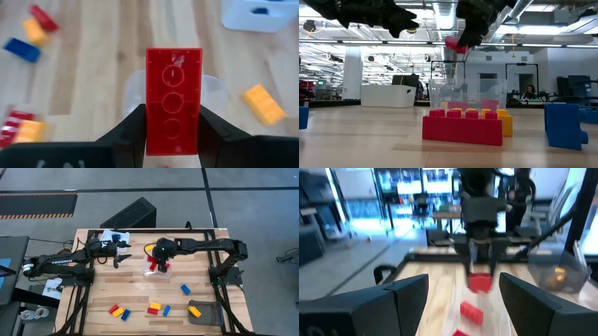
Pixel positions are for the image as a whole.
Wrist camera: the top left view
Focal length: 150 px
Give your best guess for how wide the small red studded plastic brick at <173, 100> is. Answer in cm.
About 3.2 centimeters
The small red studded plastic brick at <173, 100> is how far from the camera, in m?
About 0.091 meters
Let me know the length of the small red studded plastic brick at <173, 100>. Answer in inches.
About 2.6 inches
